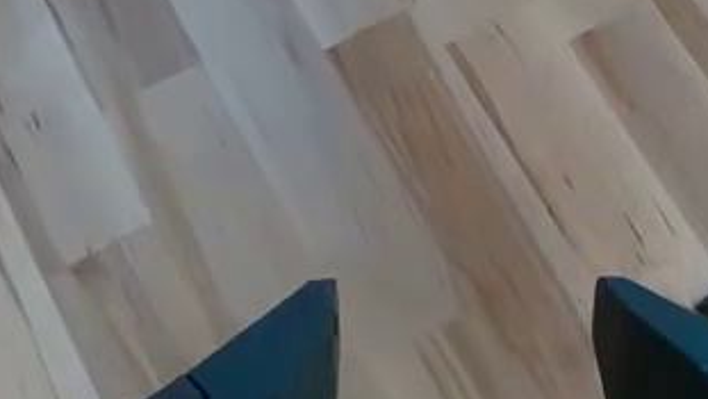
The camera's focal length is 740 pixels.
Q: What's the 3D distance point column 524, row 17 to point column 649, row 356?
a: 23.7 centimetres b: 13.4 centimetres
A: a
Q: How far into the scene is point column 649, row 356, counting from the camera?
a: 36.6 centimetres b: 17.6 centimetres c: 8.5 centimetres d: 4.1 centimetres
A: c
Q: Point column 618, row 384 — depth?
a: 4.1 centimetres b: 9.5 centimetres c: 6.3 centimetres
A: b
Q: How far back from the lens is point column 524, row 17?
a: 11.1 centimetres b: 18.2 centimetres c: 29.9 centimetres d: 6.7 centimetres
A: c
